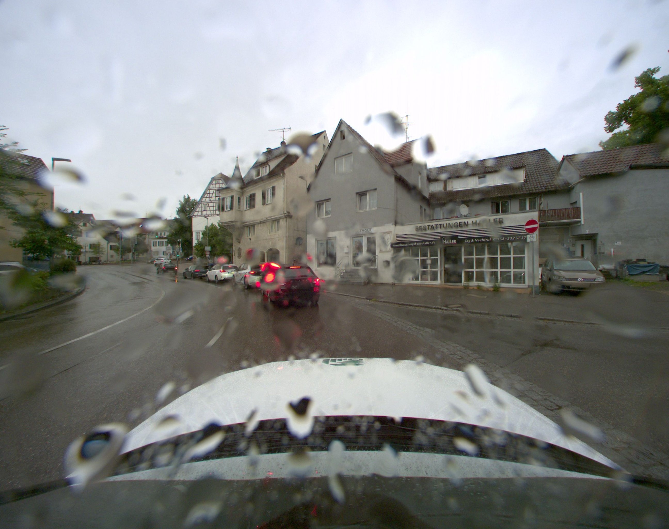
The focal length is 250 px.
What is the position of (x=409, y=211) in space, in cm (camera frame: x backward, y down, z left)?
(-1815, -366, -507)

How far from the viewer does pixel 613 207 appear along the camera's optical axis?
56.5 ft

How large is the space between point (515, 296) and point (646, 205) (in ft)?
50.2

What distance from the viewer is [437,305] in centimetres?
846

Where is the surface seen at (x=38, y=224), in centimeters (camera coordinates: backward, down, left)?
(-1223, -185, 1471)

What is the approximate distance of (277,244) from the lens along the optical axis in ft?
75.0

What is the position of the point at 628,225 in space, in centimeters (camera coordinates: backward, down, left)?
(-1682, -247, -1943)

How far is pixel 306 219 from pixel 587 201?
20.5m

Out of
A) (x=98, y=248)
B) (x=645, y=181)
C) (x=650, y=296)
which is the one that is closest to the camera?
(x=650, y=296)

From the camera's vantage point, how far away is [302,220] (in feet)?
77.5

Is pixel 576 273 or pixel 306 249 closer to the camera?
pixel 576 273

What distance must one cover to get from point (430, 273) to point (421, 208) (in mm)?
9196

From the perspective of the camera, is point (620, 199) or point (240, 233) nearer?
point (620, 199)

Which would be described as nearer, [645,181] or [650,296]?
[650,296]

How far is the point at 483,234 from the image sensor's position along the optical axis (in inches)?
507

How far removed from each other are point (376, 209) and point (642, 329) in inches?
503

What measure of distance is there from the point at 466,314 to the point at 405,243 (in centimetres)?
786

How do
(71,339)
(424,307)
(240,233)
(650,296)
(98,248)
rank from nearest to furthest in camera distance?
(71,339) → (424,307) → (650,296) → (240,233) → (98,248)

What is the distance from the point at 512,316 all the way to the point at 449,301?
2.24 meters

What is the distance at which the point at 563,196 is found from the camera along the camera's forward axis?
19.4 meters

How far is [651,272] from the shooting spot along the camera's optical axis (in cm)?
1452

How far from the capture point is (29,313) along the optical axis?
8.83m

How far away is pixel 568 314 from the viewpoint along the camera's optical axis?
7.26 metres
